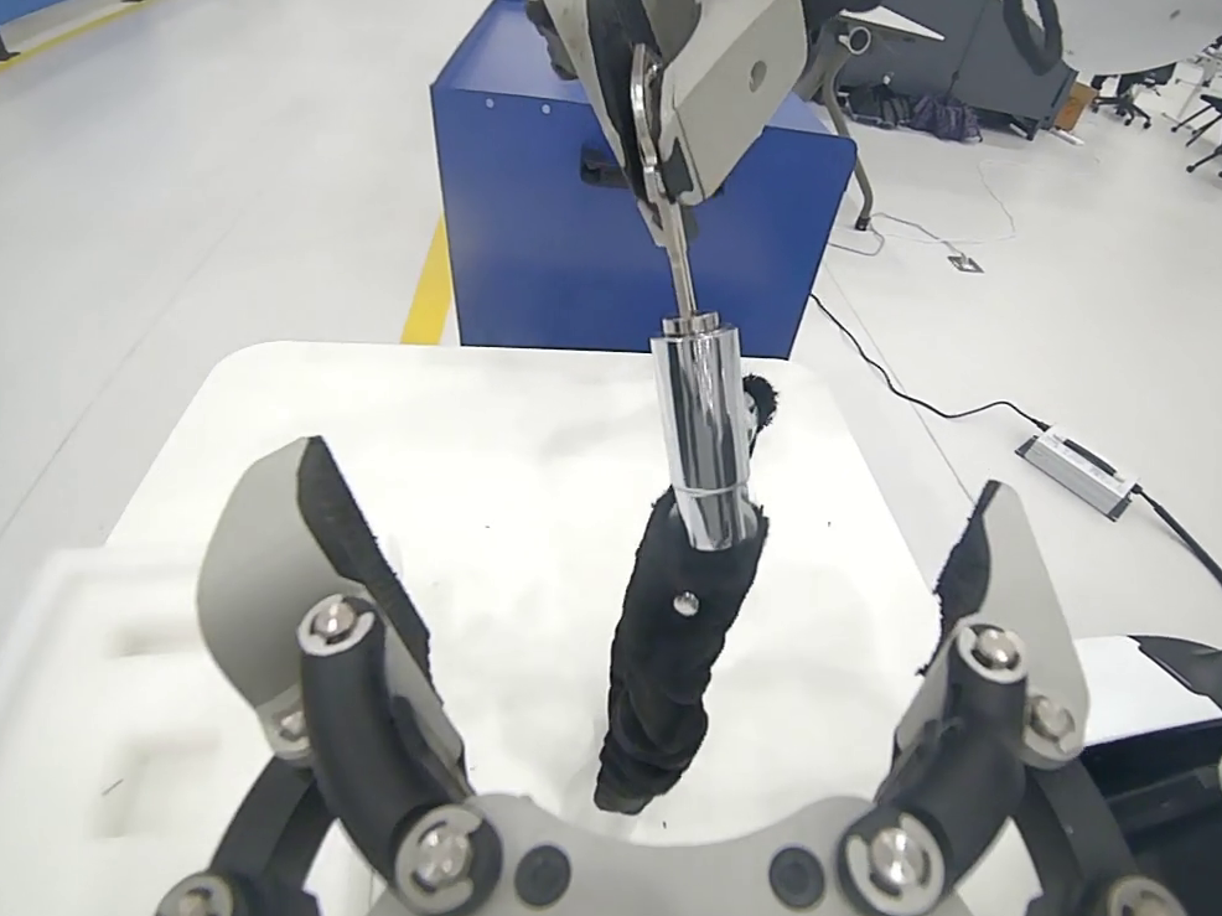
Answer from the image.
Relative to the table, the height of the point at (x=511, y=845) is 0.292 m.
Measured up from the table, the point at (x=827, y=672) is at 0.000 m.
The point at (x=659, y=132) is 0.334 m above the table.
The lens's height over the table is 0.365 m.
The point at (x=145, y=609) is 0.029 m above the table.
